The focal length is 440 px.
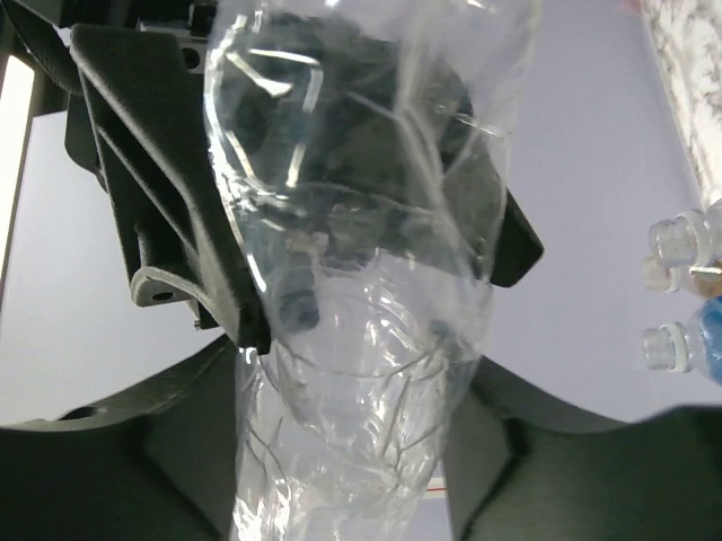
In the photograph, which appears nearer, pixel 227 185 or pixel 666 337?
pixel 227 185

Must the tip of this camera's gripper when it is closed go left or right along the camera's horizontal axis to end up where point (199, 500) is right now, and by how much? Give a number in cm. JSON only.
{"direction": "left", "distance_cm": 2.3}

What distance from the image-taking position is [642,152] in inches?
25.51

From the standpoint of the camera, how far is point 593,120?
0.678m

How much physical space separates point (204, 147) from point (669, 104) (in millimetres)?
759

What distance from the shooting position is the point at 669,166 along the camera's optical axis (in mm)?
633

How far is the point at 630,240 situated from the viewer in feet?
2.049

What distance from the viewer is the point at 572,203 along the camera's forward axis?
0.657m

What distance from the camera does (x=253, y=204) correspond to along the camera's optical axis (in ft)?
0.249

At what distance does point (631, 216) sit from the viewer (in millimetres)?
631

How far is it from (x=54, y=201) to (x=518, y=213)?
944 millimetres

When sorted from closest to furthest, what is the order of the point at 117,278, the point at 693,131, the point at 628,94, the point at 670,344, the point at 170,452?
the point at 170,452 < the point at 670,344 < the point at 693,131 < the point at 628,94 < the point at 117,278

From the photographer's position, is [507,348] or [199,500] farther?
[507,348]

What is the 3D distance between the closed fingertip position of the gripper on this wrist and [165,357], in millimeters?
634

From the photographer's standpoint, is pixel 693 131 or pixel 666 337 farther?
pixel 693 131

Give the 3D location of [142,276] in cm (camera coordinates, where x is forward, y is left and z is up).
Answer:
(13.9, 7.0, 0.0)

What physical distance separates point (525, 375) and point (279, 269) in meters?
0.609

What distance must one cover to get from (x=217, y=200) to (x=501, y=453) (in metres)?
0.067

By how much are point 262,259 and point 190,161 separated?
0.031 m

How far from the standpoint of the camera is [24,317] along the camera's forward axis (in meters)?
0.770

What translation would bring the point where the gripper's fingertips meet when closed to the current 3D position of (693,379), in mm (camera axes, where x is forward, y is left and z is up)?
(416, -432, -115)

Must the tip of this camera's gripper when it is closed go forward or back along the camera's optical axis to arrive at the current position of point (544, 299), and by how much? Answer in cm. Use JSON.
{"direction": "forward", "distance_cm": 48.6}

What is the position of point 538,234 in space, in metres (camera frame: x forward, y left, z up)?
(0.658, -0.260, 0.061)

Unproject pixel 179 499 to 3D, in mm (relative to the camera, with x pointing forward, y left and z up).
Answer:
(72, 30, -37)

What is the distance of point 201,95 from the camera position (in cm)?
9.6

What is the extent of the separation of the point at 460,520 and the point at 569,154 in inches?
27.60

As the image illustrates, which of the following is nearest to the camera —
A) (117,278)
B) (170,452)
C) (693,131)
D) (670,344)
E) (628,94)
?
(170,452)
